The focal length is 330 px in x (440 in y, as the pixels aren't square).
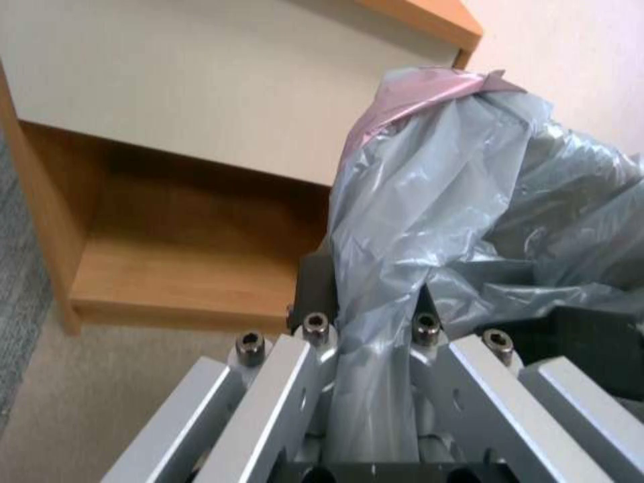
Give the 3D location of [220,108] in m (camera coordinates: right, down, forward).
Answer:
(-0.093, -0.091, 0.298)

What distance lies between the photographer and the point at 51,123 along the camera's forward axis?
0.282 metres

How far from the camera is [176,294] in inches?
18.76

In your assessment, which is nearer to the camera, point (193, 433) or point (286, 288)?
point (193, 433)

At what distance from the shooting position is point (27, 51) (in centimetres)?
24.5

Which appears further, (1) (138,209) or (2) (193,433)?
(1) (138,209)

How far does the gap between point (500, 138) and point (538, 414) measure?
76 mm

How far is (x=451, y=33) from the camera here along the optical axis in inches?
10.60

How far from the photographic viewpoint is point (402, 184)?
111mm

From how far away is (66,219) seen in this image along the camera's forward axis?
0.391 metres

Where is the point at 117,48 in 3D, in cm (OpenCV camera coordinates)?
(-16.0, -11.3, 25.3)

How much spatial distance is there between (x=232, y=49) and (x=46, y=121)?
0.170 meters

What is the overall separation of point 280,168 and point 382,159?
24.6cm

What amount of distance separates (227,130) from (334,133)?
0.105 m

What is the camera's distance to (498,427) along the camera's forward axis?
0.070 meters

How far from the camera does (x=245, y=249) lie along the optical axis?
561mm

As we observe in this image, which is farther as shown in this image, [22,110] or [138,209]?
[138,209]
